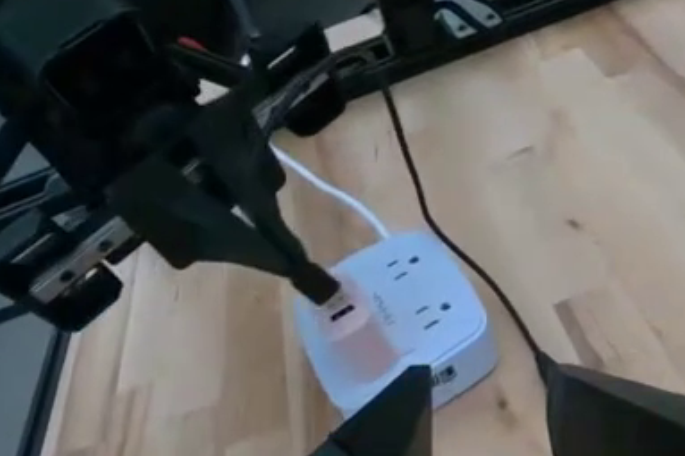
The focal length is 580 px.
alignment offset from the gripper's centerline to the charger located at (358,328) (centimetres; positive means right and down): [-4.7, 6.3]
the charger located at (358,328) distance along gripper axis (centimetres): 16.4
